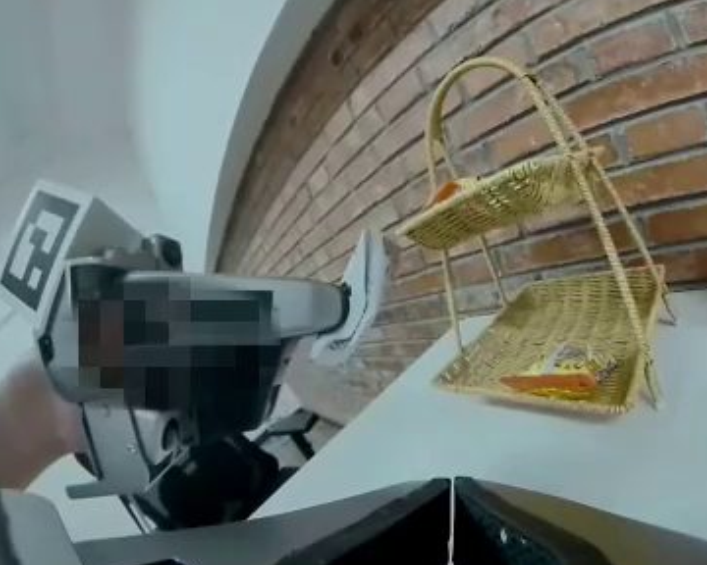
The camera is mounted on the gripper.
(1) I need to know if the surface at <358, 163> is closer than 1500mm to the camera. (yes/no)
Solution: Yes
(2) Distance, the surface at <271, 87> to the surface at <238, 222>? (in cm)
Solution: Roughly 90.5cm
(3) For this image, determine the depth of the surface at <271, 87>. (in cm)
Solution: Roughly 70.0cm
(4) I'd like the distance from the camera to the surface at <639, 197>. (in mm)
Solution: Roughly 267mm
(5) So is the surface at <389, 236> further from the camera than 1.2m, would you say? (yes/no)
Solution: No
